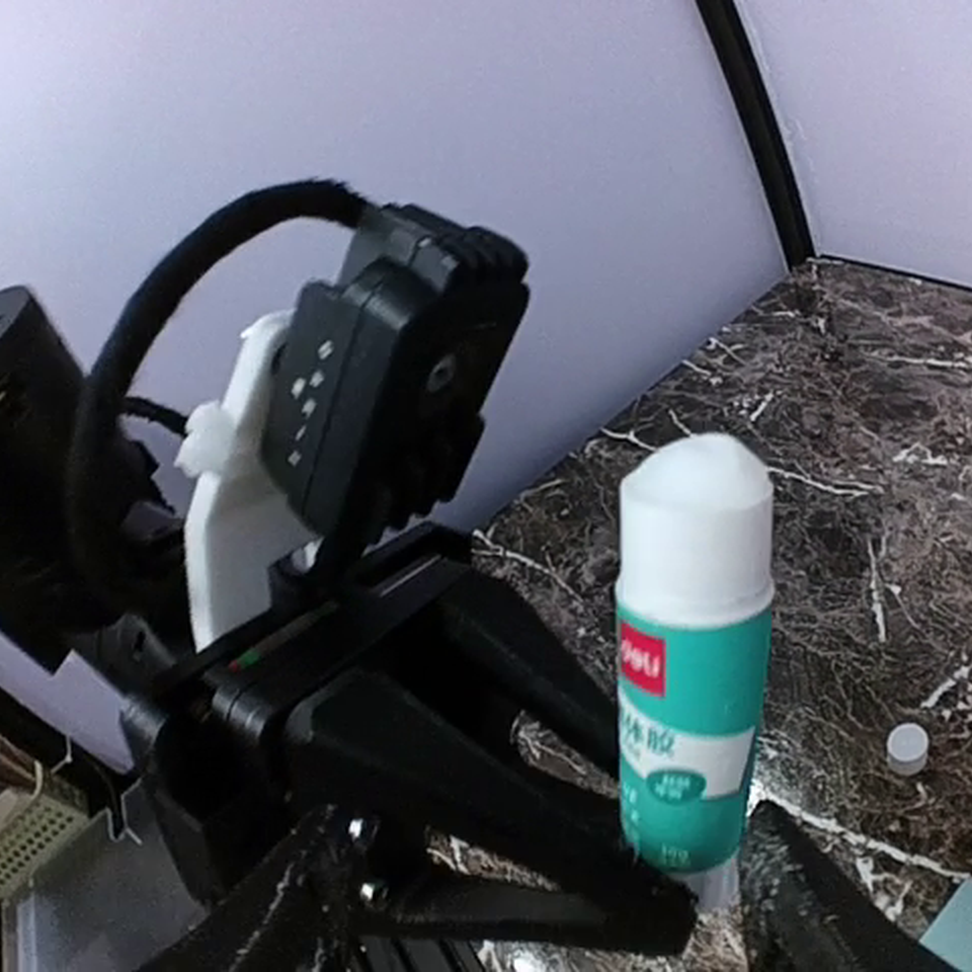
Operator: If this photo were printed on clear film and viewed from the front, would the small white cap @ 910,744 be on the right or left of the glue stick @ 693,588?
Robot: right
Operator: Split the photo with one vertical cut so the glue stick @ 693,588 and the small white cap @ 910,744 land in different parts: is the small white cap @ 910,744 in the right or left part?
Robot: right
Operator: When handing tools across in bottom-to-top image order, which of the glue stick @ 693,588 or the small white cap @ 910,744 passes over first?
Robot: the small white cap
